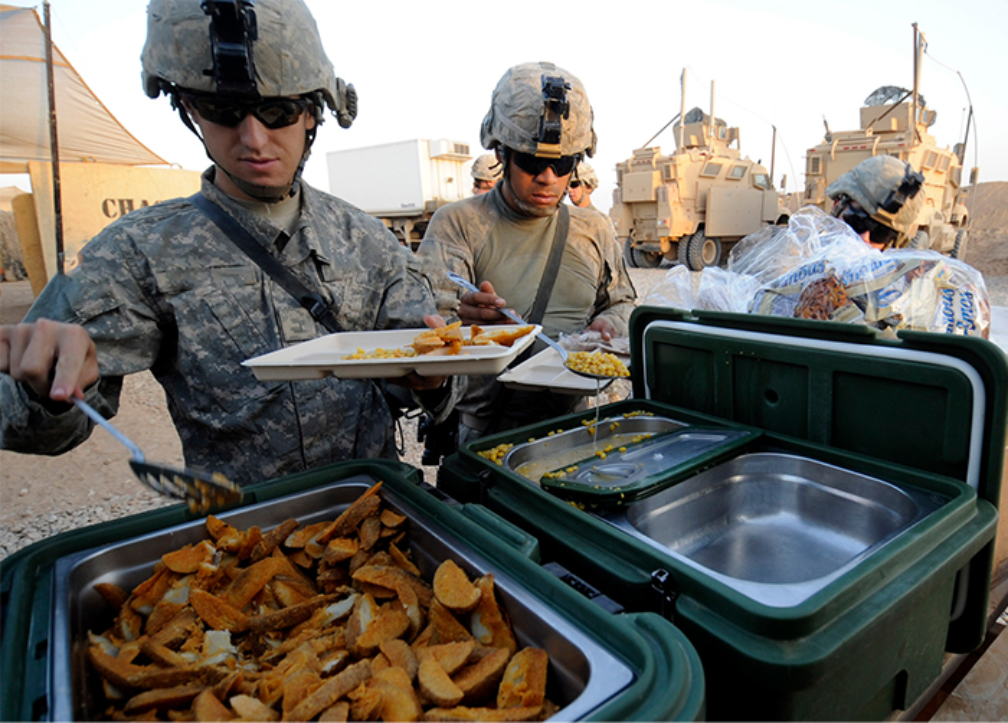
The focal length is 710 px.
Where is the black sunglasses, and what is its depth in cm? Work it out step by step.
Position in the image: (255, 108)
Endpoints: (193, 108), (306, 110)
Apparent size = √((306 − 193)² + (110 − 108)²) = 113 px
Physical size ≈ 13.8 cm
Distance from the camera = focal length × physical size ÷ apparent size = 710 × 13.8 ÷ 113 = 86.7 cm
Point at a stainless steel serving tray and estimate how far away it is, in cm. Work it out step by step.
Position in the image: (774, 522)
Endpoints: (598, 516), (946, 501)
Apparent size = √((946 − 598)² + (516 − 501)²) = 348 px
Physical size ≈ 38.0 cm
Distance from the camera = focal length × physical size ÷ apparent size = 710 × 38.0 ÷ 348 = 77.5 cm
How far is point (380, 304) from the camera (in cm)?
103.5
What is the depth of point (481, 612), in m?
0.566
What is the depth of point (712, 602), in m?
0.564
